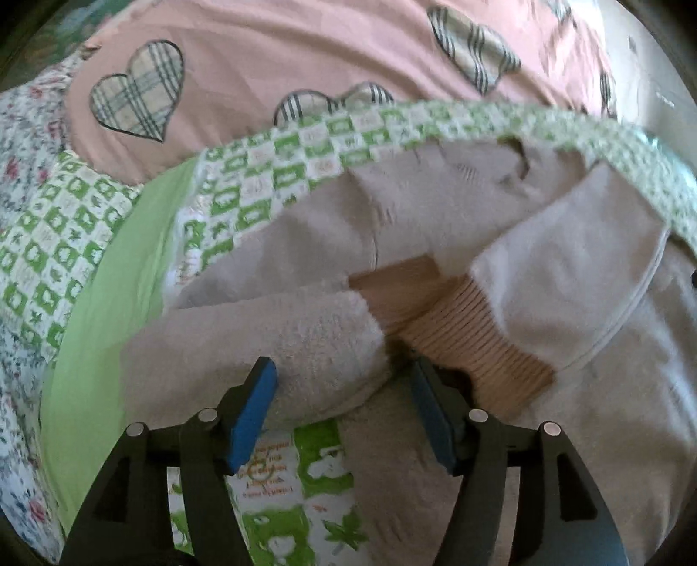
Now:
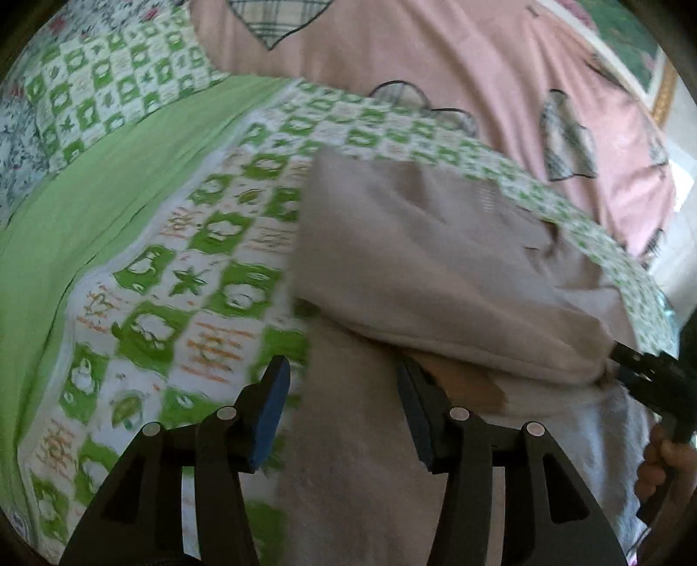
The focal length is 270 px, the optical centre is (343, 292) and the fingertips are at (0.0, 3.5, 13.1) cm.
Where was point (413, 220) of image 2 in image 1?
[374, 237]
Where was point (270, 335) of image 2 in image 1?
[300, 435]
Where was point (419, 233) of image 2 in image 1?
[385, 245]
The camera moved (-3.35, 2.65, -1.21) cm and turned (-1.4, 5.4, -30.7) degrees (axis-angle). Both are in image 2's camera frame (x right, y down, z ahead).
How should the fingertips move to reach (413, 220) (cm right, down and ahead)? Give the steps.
Match in image 1: (374, 237)
Lens distortion: too large to triangulate
Estimated depth ≈ 20.0 cm
Right of the camera ≈ 5.5 cm
Down from the camera ≈ -5.6 cm
Offset = (right, down, depth) - fingertips = (5.5, -5.6, 20.0) - (0.0, 3.5, 13.1) = (5.5, -9.1, 6.9) cm
Between the fingers? no
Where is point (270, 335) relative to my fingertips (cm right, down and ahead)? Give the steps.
Match in image 1: (300, 435)
Lens distortion: too large to triangulate
Estimated depth ≈ 15.1 cm
Right of the camera ≈ -4.2 cm
Down from the camera ≈ 2.5 cm
Offset = (right, down, depth) - fingertips = (-4.2, 2.5, 15.1) - (0.0, 3.5, 13.1) = (-4.2, -1.0, 2.0) cm
Between the fingers? no
